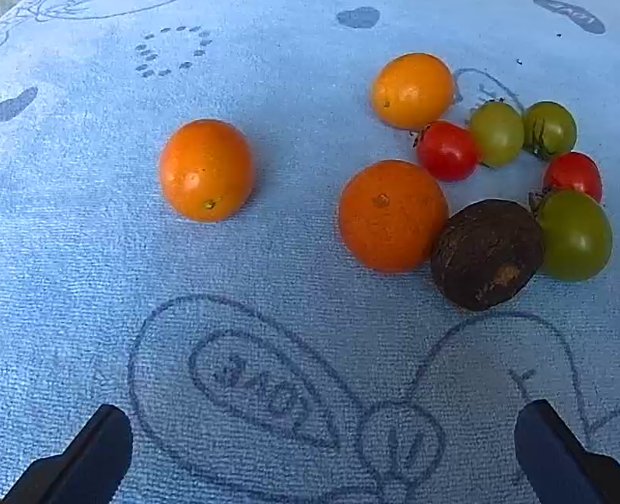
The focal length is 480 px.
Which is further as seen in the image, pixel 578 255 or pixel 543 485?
pixel 578 255

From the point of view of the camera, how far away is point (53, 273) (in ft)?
0.547

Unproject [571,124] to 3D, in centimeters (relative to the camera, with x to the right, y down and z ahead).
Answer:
(12.7, -6.4, 20.4)

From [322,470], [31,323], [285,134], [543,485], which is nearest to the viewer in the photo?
[543,485]

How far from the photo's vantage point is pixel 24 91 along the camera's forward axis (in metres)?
0.252

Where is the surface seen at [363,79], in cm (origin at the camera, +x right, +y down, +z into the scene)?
(2.9, -9.6, 25.5)

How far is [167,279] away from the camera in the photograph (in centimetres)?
16.7

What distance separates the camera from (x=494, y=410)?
0.458 feet

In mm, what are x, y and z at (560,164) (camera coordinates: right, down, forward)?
(107, -39, 184)

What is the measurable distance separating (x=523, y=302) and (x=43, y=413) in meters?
0.172

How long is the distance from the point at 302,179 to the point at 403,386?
0.098 m

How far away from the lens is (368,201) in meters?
0.160

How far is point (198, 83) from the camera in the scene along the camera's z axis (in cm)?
24.9

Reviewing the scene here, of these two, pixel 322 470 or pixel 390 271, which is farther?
pixel 390 271

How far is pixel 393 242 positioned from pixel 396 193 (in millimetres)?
16

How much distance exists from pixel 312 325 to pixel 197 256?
2.00 inches

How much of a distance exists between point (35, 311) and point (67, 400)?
0.040 m

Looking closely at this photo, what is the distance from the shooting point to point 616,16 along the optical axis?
36.6cm

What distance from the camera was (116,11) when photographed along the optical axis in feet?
1.050

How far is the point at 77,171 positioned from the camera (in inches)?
8.01

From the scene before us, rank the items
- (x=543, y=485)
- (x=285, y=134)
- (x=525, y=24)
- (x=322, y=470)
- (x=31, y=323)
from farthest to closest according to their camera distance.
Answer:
(x=525, y=24)
(x=285, y=134)
(x=31, y=323)
(x=322, y=470)
(x=543, y=485)

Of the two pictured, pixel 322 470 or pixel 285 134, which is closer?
pixel 322 470
